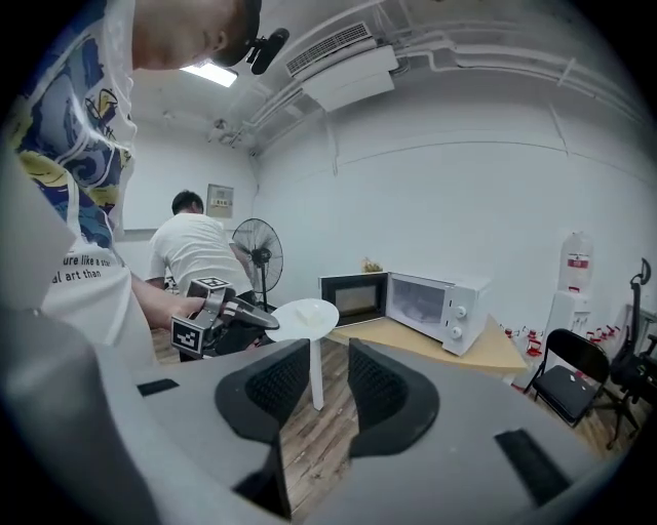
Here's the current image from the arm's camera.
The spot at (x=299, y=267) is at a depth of 2109 millimetres.
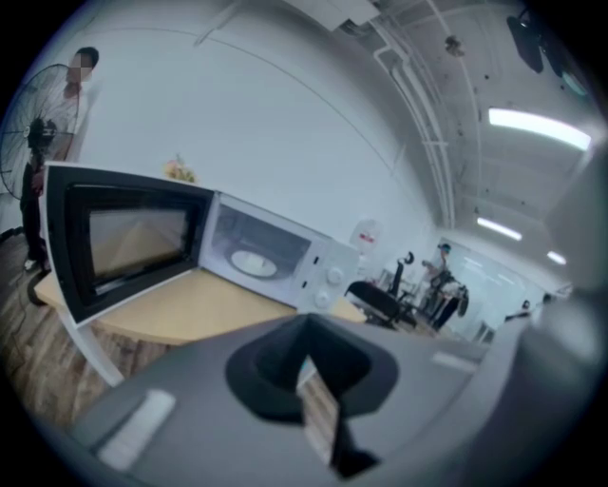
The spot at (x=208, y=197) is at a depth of 312 millimetres.
